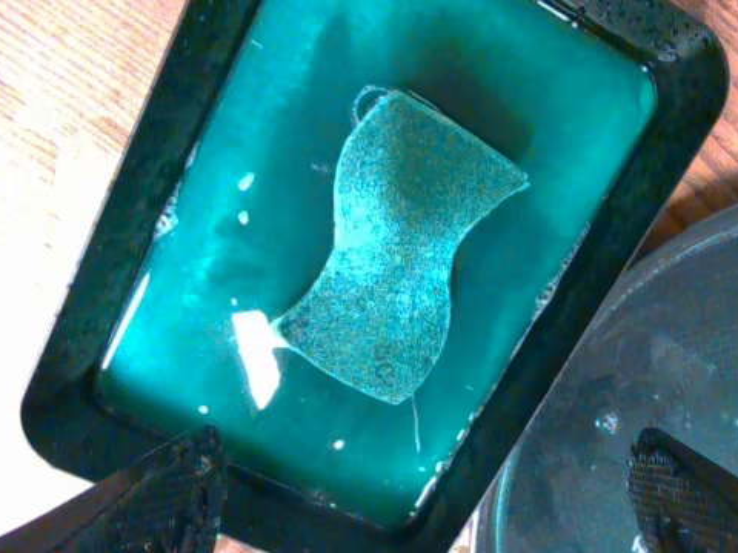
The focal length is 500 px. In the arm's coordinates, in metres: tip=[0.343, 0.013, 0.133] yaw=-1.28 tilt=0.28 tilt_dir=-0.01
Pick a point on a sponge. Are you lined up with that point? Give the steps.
Sponge: at (394, 263)
Where the gripper would land: (402, 293)
Error right in the picture: about -0.003 m
Error up in the picture: about 0.014 m
Picture right, in the arm's axes = (cos(yaw), sin(yaw)) = (cos(-1.28), sin(-1.28)) = (0.287, -0.958)
Picture up, in the arm's axes = (-sin(yaw), cos(yaw)) = (0.958, 0.287)
Move = error right * picture right + error up * picture up = -0.003 * (0.287, -0.958) + 0.014 * (0.958, 0.287) = (0.013, 0.007) m
Goal = tip + move = (0.343, 0.013) + (0.013, 0.007) = (0.356, 0.020) m
Length of the move = sqrt(0.013^2 + 0.007^2) = 0.015 m
Lined up (within 0.02 m)? 0.015 < 0.02, so yes
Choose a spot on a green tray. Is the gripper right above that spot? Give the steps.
Green tray: at (132, 263)
Where the gripper would land: (402, 293)
Error right in the picture: about -0.116 m
Error up in the picture: about 0.014 m
Picture right, in the arm's axes = (cos(yaw), sin(yaw)) = (cos(-1.28), sin(-1.28)) = (0.287, -0.958)
Picture up, in the arm's axes = (-sin(yaw), cos(yaw)) = (0.958, 0.287)
Move = error right * picture right + error up * picture up = -0.116 * (0.287, -0.958) + 0.014 * (0.958, 0.287) = (-0.020, 0.115) m
Goal = tip + move = (0.343, 0.013) + (-0.020, 0.115) = (0.323, 0.128) m
Length of the move = sqrt((-0.020)^2 + 0.115^2) = 0.117 m
Lined up (within 0.02 m)? 0.117 >= 0.02, so no
